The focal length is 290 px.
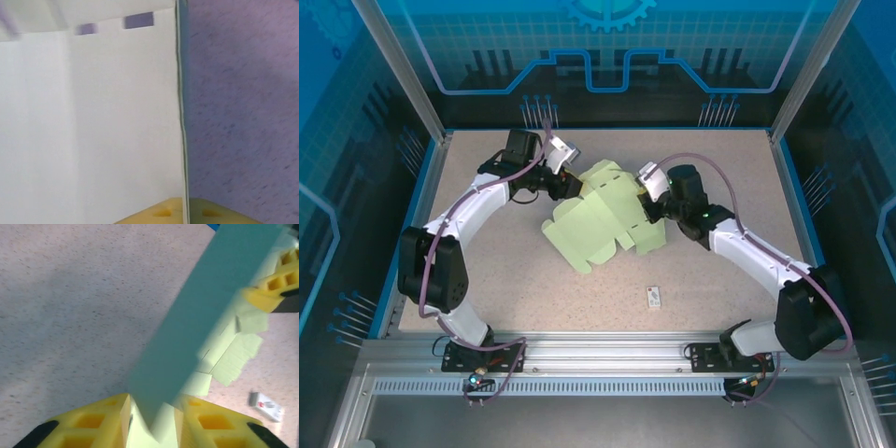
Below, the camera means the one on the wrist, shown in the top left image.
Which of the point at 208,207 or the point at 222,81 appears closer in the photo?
the point at 208,207

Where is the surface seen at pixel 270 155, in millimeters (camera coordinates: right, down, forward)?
(129, 47, 298)

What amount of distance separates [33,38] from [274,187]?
25.1 cm

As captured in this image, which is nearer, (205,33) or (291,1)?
(205,33)

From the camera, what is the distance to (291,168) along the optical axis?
0.292m

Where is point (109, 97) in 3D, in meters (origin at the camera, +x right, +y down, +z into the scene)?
(-0.019, -0.007, 0.143)

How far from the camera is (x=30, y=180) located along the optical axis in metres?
0.184

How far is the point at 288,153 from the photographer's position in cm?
30.0

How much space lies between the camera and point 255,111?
32.4 cm

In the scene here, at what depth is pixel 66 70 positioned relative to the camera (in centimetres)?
16.0

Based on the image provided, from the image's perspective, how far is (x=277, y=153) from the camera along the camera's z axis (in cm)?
30.0

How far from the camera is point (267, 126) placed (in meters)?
0.315

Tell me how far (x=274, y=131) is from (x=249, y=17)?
181mm

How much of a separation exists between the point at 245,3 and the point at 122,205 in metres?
0.375

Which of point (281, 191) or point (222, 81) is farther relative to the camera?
point (222, 81)

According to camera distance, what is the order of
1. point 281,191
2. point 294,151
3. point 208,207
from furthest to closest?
point 294,151 > point 281,191 > point 208,207

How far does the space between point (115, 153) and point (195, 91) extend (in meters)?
0.207

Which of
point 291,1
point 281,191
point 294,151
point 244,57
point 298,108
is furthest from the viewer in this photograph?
point 291,1

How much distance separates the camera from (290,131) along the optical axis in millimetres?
313

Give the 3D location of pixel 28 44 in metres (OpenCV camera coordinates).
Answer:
(-0.066, -0.038, 0.167)

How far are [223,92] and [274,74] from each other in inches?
3.04

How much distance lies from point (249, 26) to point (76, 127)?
0.318 metres

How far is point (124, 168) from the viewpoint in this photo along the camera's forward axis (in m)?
0.140
